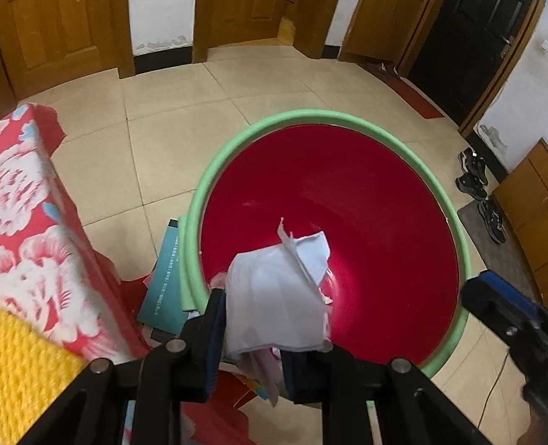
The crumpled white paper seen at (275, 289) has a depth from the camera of 9 cm.
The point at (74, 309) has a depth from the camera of 10 cm.
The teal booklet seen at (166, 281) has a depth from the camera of 39 cm.
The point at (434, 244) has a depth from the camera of 23 cm.
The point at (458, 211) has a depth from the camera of 108 cm.
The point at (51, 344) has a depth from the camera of 8 cm.
